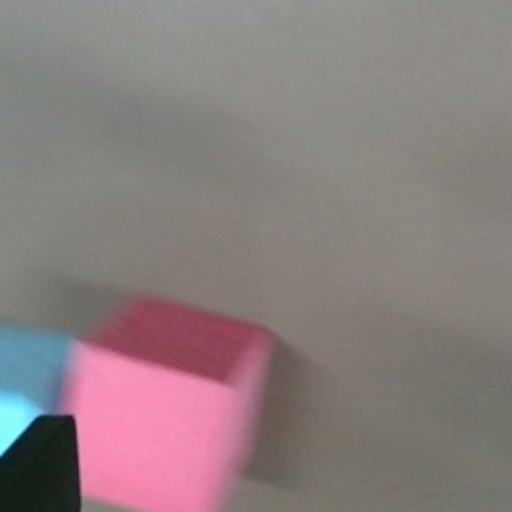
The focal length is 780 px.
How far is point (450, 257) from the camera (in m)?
0.329
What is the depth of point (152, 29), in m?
0.324
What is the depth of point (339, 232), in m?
0.331
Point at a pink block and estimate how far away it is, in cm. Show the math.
Pixel: (164, 381)
Edges: (132, 508), (187, 307)
Apparent span = √((187 - 132)² + (508 - 307)²) = 208 px
Actual span ≈ 8.0 cm
Distance = focal length × actual span / apparent span = 780 × 8.0 / 208 = 30.0 cm
